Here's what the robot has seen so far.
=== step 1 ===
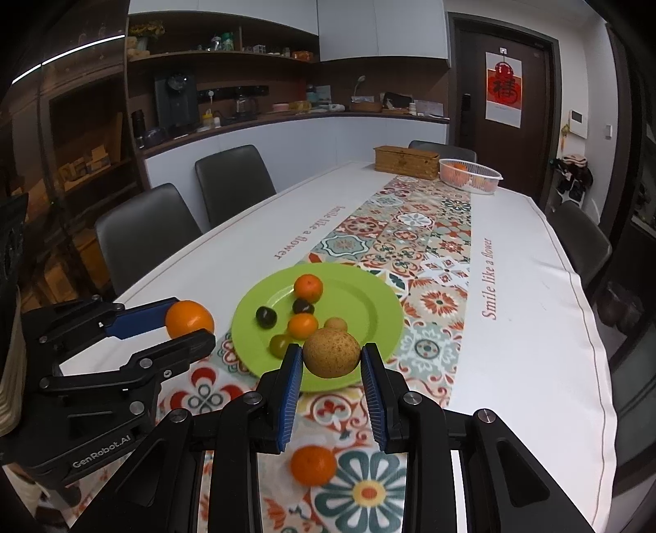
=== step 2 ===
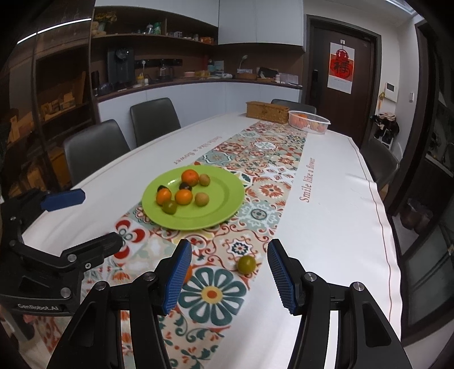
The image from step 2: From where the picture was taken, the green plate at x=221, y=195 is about 15 inches away.
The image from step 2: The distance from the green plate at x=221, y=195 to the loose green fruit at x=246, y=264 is 7 inches.
